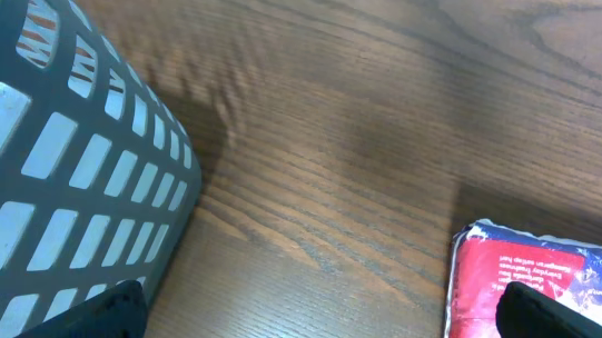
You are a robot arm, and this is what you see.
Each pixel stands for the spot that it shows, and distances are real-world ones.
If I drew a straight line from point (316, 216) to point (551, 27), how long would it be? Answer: Just about 25.5 cm.
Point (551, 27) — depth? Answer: The depth is 29.4 cm.
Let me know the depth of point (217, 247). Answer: Around 29.2 cm.
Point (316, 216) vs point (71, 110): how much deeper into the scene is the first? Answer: Point (316, 216) is 14.4 cm farther back.
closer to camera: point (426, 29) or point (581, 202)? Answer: That's point (581, 202).
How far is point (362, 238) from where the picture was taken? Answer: Maybe 27.5 cm.
